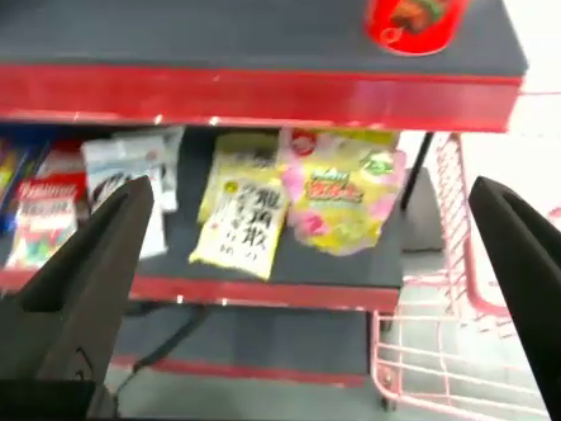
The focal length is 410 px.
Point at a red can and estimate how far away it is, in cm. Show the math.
Pixel: (418, 4)
Opposite edges: (367, 16), (462, 16)
Span in the image = 462 - 367 = 95 px
Physical span ≈ 6.3 cm
Distance = focal length × physical span / span in the image = 410 × 6.3 / 95 = 27.2 cm
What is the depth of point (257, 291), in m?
0.676
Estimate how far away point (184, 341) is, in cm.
100.3
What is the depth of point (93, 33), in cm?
31.1
